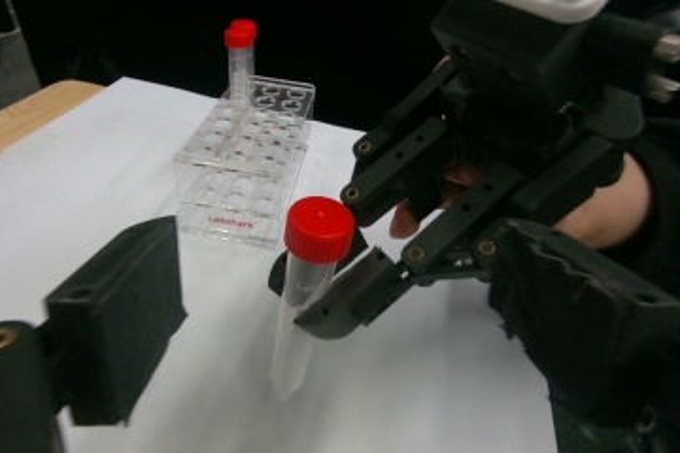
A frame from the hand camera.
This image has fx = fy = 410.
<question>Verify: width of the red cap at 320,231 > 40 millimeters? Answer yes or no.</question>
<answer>no</answer>
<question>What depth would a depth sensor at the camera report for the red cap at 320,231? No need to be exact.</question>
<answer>123 millimeters from the camera.</answer>
